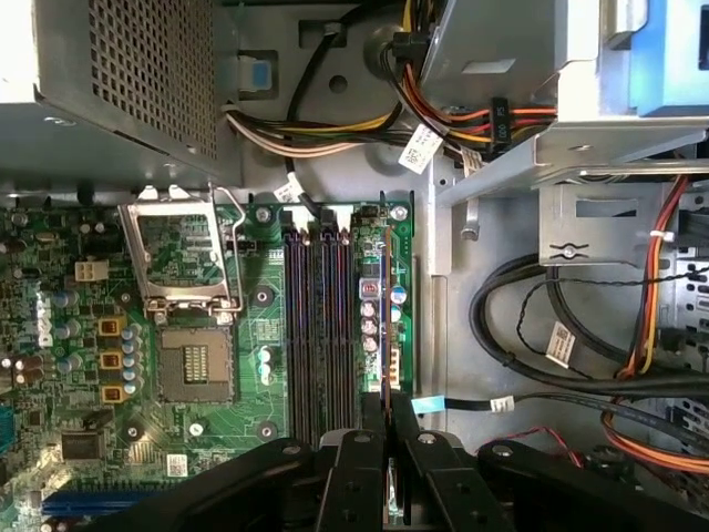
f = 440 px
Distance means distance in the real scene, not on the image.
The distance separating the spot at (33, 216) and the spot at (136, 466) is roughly 5.8 inches.
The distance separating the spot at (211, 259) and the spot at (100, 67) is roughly 5.2 inches.
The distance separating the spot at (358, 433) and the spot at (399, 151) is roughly 6.4 inches.
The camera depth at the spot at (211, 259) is 9.2 inches.
